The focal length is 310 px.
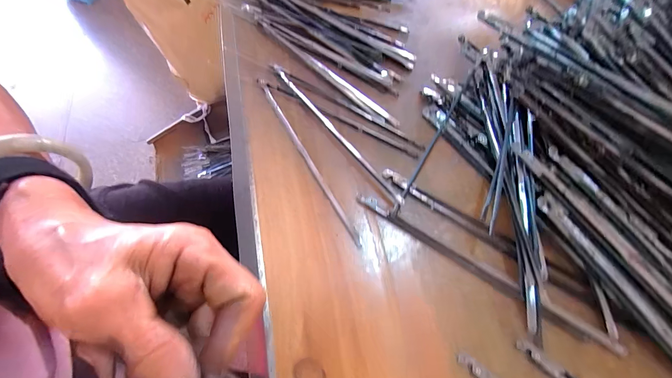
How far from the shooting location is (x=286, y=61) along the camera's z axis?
12.15 inches

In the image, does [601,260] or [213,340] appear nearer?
[213,340]

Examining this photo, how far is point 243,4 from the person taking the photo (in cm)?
33.8

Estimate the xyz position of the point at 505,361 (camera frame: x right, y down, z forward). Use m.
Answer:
(0.104, 0.106, 0.189)

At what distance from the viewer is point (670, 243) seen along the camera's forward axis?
7.76 inches

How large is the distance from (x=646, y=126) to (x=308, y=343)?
10.73 inches

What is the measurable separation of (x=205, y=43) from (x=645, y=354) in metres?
0.89

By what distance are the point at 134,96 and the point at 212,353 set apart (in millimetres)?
1419

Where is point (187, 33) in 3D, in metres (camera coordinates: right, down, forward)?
(-0.357, -0.373, 0.738)

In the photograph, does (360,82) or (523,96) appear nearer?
(523,96)

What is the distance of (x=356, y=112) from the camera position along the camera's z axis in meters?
0.28

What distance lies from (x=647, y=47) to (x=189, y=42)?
835 mm

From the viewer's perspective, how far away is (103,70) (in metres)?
1.48

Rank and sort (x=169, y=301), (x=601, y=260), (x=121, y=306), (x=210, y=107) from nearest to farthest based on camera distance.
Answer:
(x=121, y=306) → (x=169, y=301) → (x=601, y=260) → (x=210, y=107)

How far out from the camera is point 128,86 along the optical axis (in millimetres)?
1266

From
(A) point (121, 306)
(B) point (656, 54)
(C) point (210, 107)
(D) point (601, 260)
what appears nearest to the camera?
(A) point (121, 306)

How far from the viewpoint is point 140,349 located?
0.424ft

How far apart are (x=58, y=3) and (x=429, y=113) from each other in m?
1.94

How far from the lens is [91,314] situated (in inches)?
4.90

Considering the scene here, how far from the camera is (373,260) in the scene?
222mm

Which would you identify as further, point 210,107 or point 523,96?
point 210,107

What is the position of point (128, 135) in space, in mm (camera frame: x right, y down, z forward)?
(-709, -181, 1053)

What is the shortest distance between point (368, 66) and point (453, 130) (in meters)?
0.10
